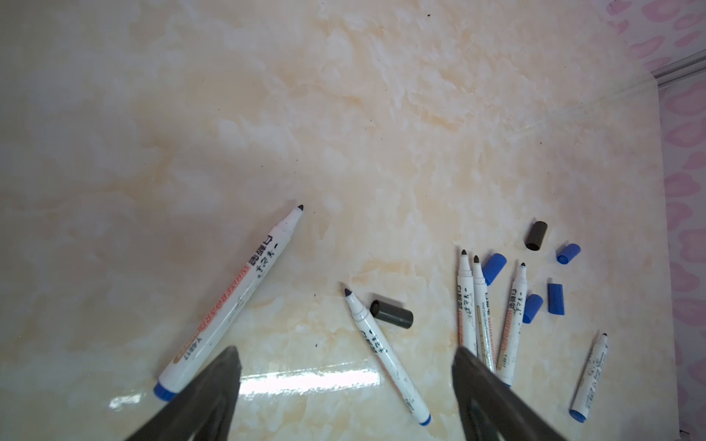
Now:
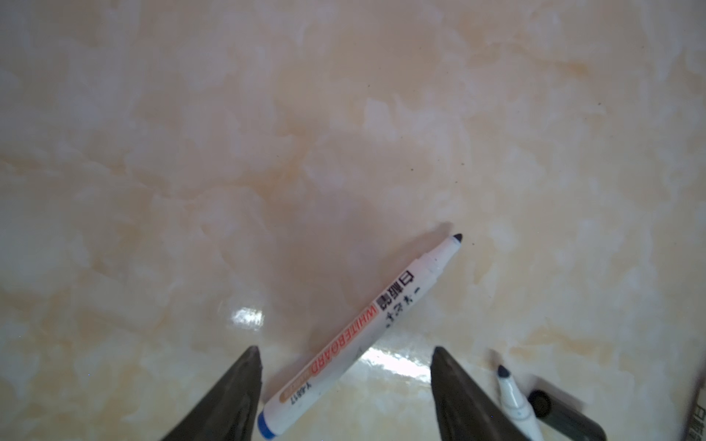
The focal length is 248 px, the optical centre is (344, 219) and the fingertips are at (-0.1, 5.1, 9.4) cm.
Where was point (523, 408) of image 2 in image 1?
[362, 312]
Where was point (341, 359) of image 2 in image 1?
[225, 310]
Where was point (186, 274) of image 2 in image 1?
[54, 279]
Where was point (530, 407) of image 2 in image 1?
[367, 311]
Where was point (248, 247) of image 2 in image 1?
[123, 242]
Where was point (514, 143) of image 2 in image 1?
[327, 145]
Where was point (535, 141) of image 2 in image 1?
[339, 143]
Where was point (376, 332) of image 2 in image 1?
[250, 283]
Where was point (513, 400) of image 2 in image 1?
[355, 309]
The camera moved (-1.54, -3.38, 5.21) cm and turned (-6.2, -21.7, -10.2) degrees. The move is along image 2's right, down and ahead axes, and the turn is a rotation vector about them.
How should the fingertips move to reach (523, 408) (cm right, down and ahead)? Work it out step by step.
Same point in image 1: (362, 312)
Lens distortion: small
Corrected for the turn = (362, 312) rotated by (6.2, 21.7, 10.2) degrees = (445, 300)
Shift in y = 300 - 408 = -108 px
Pixels from centre = 300 - 219 = 81 px
Depth = (focal length * move down - pixels from centre * move ahead) / shift = (248 * (-3.38) - 81 * 5.21) / (-108) = (-838.24 - 422.01) / (-108) = -1260.25 / (-108) = 11.7 cm
Right of the camera ≈ 8.5 cm
Down from the camera ≈ 8.4 cm
Offset = (right, down, depth) - fingertips = (8.5, 8.4, 11.7) - (-0.1, 5.1, 9.4) = (8.6, 3.3, 2.3) cm
Would the fingertips close on that exact spot? no
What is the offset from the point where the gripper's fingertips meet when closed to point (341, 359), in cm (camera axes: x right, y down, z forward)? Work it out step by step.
Same point in image 1: (225, 310)
Lens distortion: small
Corrected for the turn = (225, 310) rotated by (6.2, 21.7, 10.2) degrees = (318, 261)
Shift in y = 261 - 359 = -98 px
Pixels from centre = 261 - 219 = 42 px
Depth = (focal length * move down - pixels from centre * move ahead) / shift = (248 * (-3.38) - 42 * 5.21) / (-98) = (-838.24 - 218.82) / (-98) = -1057.06 / (-98) = 10.8 cm
Right of the camera ≈ -0.1 cm
Down from the camera ≈ 5.7 cm
Offset = (right, down, depth) - fingertips = (-0.1, 5.7, 10.8) - (-0.1, 5.1, 9.4) = (0.0, 0.6, 1.4) cm
Would the fingertips close on that exact spot? maybe
